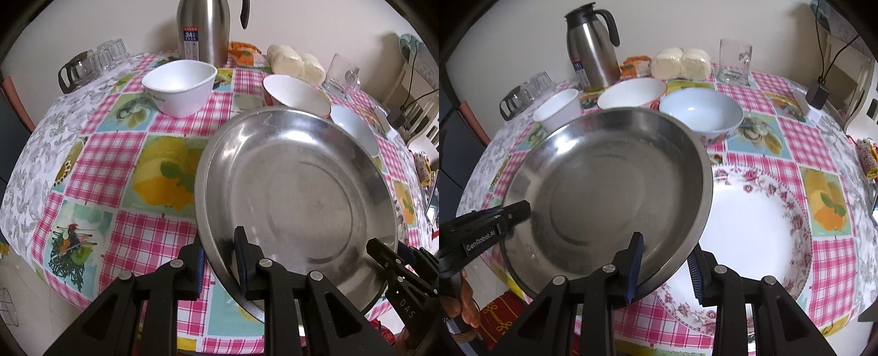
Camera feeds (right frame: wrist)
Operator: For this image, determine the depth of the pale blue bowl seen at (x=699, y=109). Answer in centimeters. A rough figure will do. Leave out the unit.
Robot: 24
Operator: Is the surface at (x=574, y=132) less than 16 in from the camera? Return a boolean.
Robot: true
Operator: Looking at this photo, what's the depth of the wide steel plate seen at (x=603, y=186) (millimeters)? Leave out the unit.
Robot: 175
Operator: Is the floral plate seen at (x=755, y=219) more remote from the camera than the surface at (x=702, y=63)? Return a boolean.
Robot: false
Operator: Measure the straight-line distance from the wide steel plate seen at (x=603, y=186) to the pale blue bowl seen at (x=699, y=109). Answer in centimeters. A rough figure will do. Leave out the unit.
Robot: 19
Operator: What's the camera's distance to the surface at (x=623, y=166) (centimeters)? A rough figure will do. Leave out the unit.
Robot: 18
